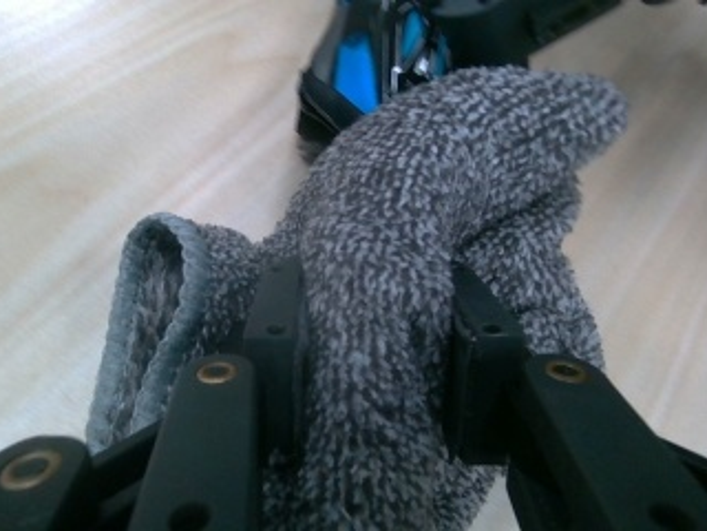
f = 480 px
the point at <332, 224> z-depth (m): 0.076
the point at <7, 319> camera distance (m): 0.109
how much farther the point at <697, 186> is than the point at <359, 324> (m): 0.121
